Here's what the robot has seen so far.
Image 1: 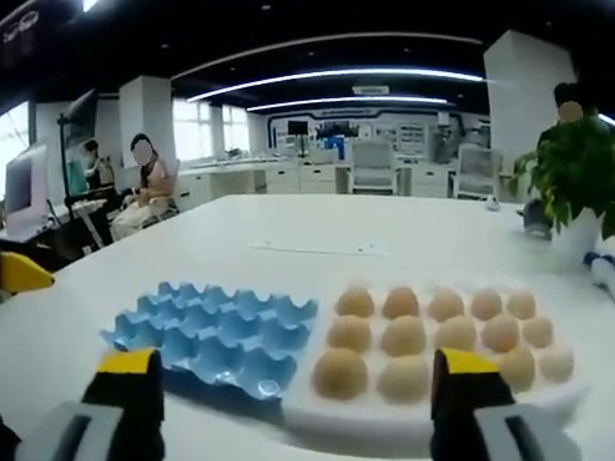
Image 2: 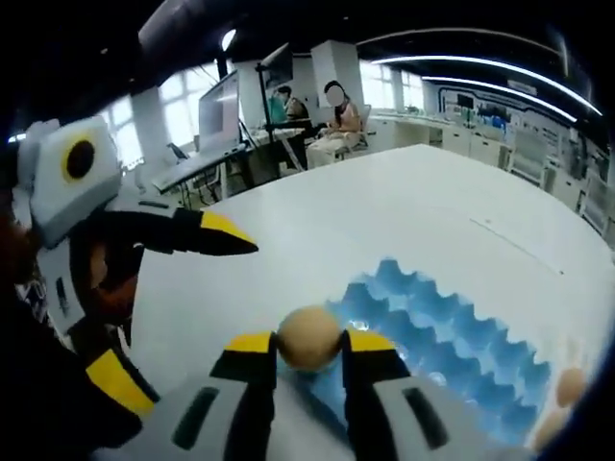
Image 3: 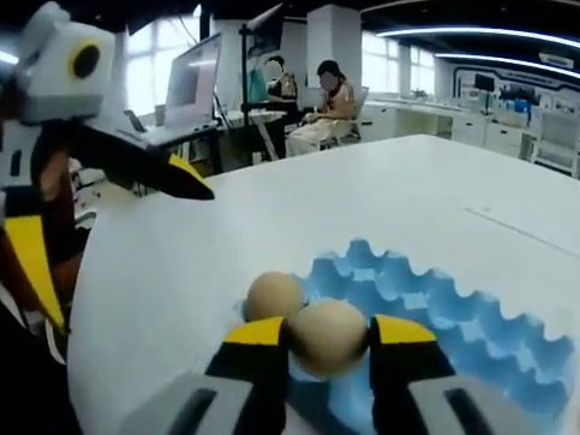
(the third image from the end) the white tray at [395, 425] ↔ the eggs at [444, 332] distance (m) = 0.11
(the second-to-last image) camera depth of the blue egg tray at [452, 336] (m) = 0.11
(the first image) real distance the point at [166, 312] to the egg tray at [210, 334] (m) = 0.10
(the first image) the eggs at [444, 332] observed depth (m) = 0.21
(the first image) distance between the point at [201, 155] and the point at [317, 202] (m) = 5.30
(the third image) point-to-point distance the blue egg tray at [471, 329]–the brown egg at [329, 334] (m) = 0.10
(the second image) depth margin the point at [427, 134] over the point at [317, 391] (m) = 2.46
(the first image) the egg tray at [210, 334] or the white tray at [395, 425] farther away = egg tray
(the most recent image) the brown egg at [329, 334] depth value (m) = 0.10
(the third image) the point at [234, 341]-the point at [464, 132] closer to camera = point at [234, 341]
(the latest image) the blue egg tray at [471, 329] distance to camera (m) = 0.12
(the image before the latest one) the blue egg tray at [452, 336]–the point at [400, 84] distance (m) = 6.48
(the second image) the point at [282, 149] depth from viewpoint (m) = 1.95
